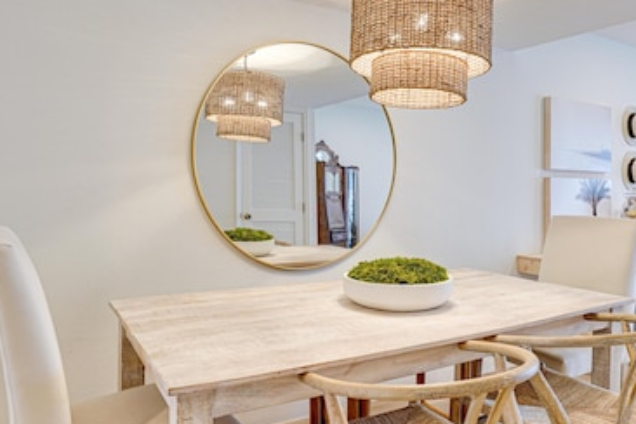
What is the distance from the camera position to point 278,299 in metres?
1.86

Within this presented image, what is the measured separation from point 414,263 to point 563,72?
8.76ft

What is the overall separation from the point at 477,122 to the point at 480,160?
0.25 m

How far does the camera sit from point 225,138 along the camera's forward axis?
2291 mm

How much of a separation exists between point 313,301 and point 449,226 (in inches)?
58.2

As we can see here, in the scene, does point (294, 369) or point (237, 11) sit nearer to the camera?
point (294, 369)

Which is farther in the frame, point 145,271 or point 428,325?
point 145,271

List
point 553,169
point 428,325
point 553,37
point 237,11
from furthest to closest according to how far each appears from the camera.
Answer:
1. point 553,169
2. point 553,37
3. point 237,11
4. point 428,325

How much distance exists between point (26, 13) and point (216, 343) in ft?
5.12

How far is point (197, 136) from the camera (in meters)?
2.25

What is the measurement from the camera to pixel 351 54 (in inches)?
66.0

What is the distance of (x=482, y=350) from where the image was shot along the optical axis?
136cm

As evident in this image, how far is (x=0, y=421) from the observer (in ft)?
6.54

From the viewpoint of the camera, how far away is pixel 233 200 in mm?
2341

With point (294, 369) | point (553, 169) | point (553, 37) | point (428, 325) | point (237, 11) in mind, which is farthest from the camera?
point (553, 169)

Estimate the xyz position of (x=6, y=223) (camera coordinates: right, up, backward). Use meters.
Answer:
(-1.19, -0.04, -1.96)

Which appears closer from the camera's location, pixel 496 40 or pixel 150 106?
pixel 150 106

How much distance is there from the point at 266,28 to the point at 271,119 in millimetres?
452

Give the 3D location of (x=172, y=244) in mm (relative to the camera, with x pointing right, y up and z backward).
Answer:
(-644, -139, -2256)

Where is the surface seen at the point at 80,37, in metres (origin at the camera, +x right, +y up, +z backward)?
(-0.97, 0.72, -2.06)

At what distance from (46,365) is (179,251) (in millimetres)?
1102

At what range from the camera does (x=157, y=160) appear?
87.0 inches

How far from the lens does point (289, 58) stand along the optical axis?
2437 mm
